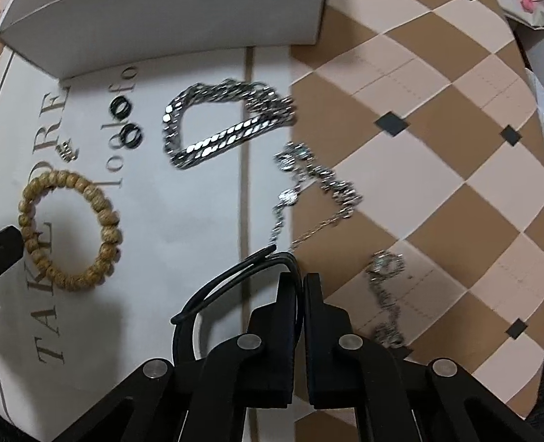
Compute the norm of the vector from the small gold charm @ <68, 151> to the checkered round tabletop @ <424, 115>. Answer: 21.2cm.
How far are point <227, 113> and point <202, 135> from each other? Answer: 1.7cm.
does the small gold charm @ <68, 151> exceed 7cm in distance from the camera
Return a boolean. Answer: True
